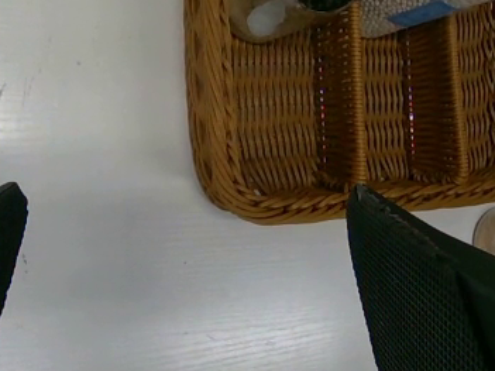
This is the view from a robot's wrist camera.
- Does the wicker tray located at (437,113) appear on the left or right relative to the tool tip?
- Right
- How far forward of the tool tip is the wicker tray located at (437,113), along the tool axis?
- 0.187 metres
